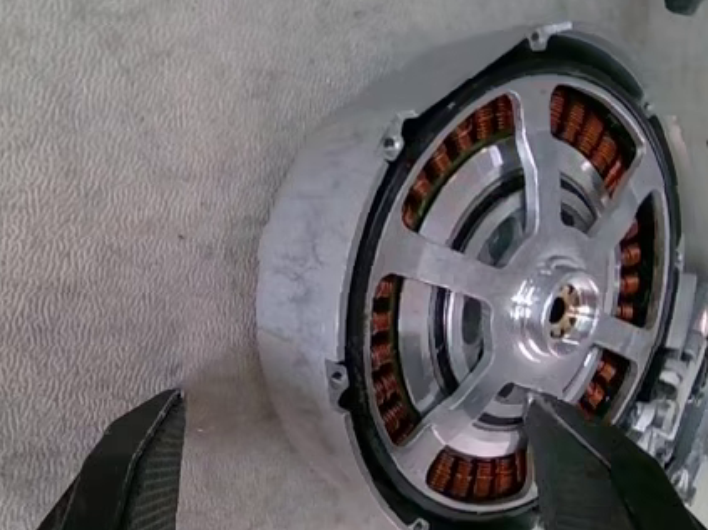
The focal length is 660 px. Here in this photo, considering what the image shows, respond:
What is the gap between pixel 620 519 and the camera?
7.8 cm

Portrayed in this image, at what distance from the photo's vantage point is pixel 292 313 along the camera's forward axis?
4.25 inches

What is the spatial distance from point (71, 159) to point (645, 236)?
12.8cm

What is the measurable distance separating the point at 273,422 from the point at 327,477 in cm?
1.7

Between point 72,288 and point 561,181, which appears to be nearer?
point 72,288

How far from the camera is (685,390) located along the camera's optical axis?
17.5 centimetres

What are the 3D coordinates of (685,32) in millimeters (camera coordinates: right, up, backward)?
(95, 67, -207)

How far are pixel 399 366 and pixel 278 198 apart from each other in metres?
0.037

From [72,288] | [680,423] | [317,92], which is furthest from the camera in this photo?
[680,423]

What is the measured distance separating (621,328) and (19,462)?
12.7cm

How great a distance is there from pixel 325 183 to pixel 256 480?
0.195ft

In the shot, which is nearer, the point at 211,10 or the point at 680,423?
the point at 211,10

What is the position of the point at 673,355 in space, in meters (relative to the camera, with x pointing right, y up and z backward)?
(0.080, -0.023, -0.172)

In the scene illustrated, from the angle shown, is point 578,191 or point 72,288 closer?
point 72,288

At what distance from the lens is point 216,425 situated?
0.386ft

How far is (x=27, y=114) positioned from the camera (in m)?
0.093

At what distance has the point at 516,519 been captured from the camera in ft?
0.465

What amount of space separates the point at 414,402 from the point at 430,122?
0.160 ft

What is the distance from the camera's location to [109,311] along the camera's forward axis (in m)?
0.103

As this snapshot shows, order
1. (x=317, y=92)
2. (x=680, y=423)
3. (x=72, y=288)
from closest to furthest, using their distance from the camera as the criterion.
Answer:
(x=72, y=288), (x=317, y=92), (x=680, y=423)

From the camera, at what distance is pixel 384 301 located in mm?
112

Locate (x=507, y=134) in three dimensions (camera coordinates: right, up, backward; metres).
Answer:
(0.028, 0.024, -0.126)

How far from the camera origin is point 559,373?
5.59 inches
